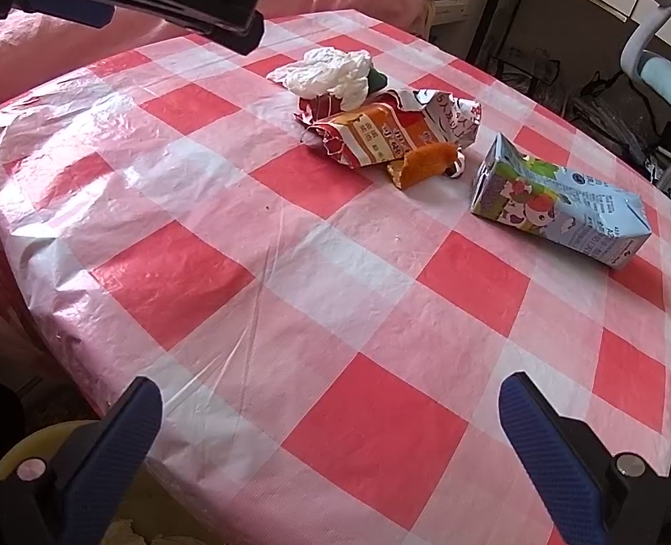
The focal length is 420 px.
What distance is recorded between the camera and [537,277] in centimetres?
23.2

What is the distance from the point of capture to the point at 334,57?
30.7 centimetres

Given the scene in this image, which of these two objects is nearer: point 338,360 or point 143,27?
point 338,360

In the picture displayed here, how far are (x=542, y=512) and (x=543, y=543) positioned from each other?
0.01m

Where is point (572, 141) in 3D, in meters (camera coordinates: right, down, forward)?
(0.255, -0.139, 0.383)

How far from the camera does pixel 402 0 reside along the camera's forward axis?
1.963 ft

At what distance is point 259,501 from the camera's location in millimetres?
125

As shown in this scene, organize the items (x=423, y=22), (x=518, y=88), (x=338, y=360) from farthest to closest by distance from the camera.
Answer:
(x=518, y=88) → (x=423, y=22) → (x=338, y=360)

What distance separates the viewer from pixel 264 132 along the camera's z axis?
267mm

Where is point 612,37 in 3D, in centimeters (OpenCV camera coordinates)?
(104.3, -86.9, 113.0)

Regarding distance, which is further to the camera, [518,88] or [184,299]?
[518,88]

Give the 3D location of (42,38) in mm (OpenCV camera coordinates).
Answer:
(-256, -204, 257)

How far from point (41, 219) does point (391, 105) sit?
0.23 metres

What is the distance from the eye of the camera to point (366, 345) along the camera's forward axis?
7.00 inches

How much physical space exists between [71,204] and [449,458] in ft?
0.71

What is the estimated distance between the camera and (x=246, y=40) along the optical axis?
139 mm

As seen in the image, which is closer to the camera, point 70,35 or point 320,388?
point 320,388

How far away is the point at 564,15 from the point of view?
47.32 inches

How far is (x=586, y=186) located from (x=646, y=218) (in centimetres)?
5.0

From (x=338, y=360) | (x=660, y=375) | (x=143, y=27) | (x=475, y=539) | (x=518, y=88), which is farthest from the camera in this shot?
(x=518, y=88)

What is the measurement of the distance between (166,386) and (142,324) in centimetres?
3.0

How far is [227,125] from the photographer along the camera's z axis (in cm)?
26.4

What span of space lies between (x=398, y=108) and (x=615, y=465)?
0.873 ft
